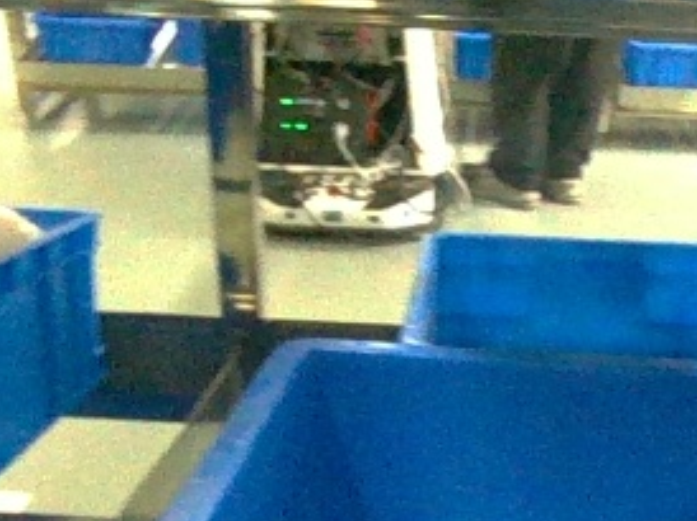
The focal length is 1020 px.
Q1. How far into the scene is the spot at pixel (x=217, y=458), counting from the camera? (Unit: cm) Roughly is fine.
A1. 42 cm.

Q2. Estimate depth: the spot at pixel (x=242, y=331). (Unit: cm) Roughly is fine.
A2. 101 cm.

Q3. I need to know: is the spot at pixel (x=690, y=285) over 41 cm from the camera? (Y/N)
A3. Y.

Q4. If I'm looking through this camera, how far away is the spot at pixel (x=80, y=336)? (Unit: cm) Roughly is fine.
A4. 97 cm.

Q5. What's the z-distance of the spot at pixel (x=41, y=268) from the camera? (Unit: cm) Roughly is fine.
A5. 89 cm.

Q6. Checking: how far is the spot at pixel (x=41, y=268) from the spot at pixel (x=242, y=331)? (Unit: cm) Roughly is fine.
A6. 21 cm.

